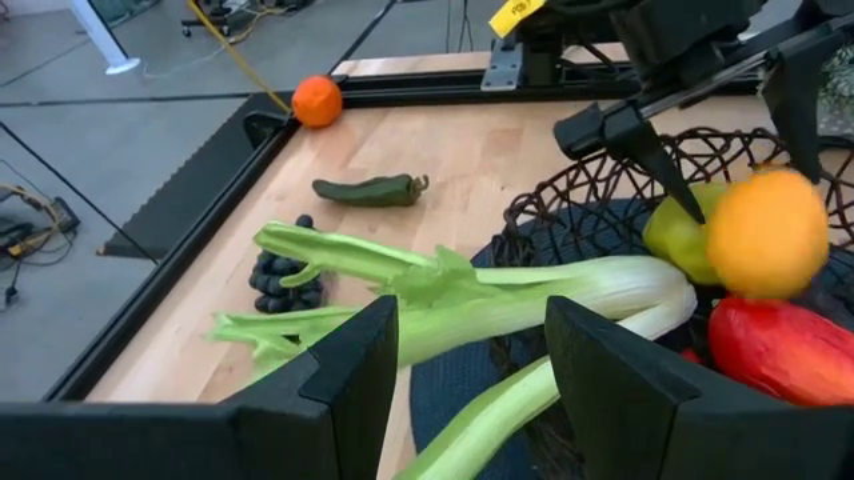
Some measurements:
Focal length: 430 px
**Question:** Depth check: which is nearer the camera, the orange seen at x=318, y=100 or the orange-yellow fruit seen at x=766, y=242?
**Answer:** the orange-yellow fruit

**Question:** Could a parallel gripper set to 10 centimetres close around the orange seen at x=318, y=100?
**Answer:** yep

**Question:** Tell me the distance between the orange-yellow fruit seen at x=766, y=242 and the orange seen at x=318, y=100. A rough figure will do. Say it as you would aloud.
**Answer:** fifty-five centimetres

